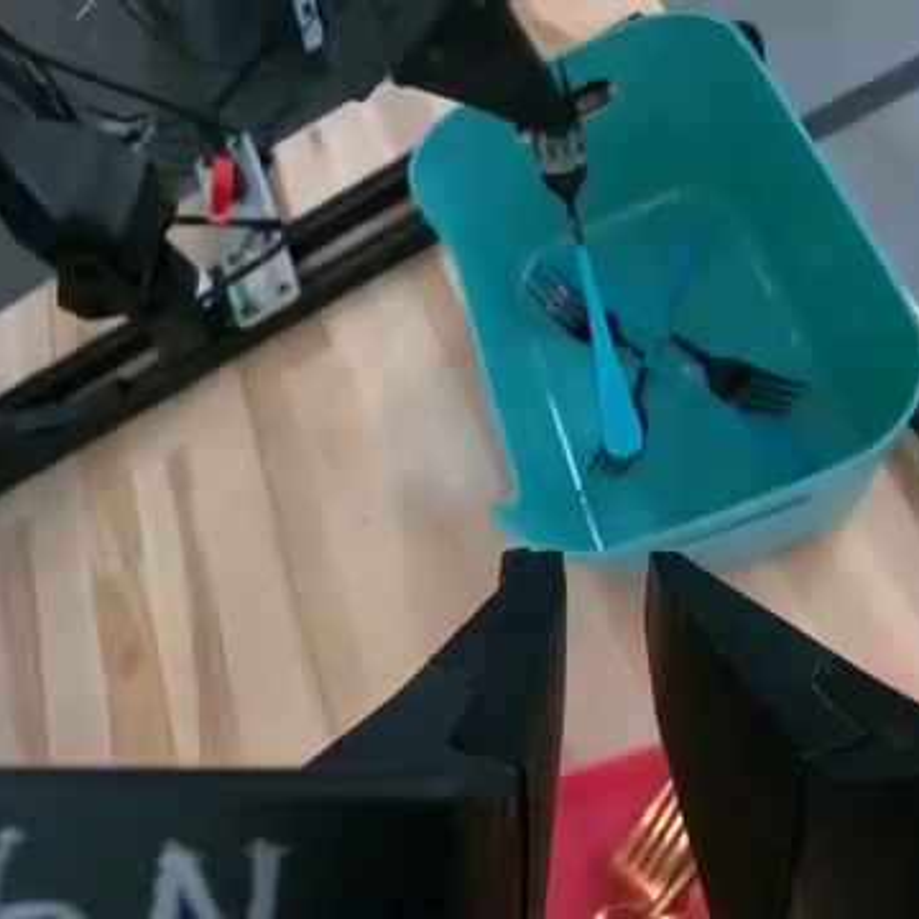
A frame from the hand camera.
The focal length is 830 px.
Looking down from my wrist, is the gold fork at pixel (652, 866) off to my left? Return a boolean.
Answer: false
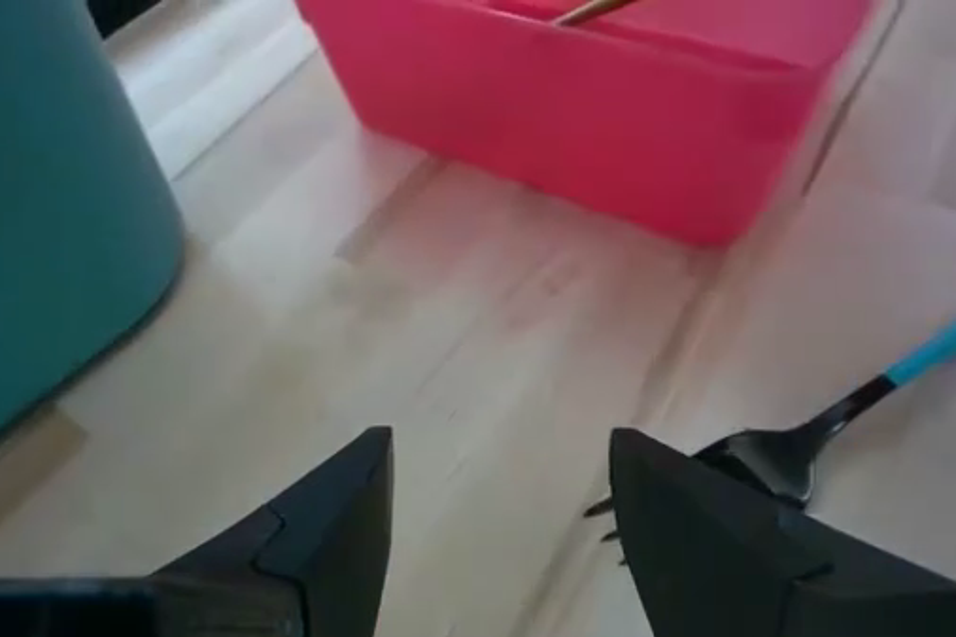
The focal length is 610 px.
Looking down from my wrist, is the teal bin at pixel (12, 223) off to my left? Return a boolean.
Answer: true
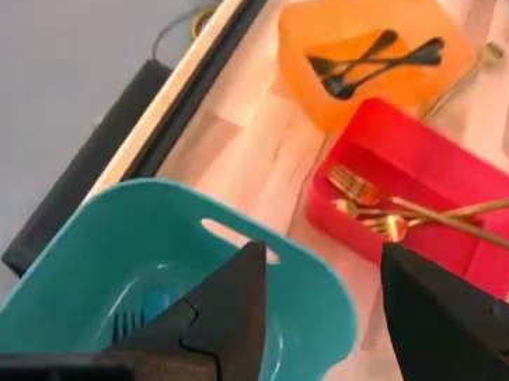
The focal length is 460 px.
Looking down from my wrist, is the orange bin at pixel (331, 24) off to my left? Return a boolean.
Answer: false
